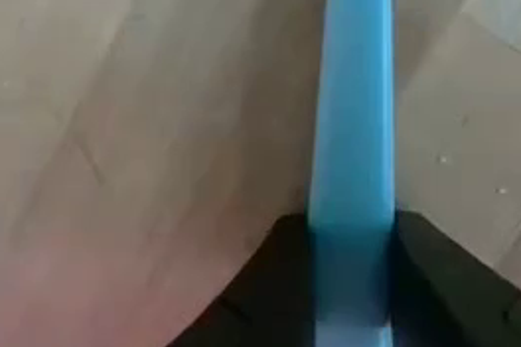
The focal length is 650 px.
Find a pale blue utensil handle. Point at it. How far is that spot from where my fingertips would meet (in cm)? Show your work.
Where the fingertips would meet: pixel (363, 250), depth ≈ 10.9 cm
Pale blue utensil handle: pixel (354, 146), depth ≈ 9.5 cm
Forward = object depth − fingertip depth = 9.5 − 10.9 = -1.4 cm
Right of the fingertips ≈ -0.3 cm
Down from the fingertips ≈ -1.8 cm
Distance = √(forward² + right² + down²) = √((-1.4)² + (-0.3)² + (-1.8)²) = 2.3 cm
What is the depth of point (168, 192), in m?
0.103
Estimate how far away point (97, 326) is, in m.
0.110
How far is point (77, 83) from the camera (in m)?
0.097
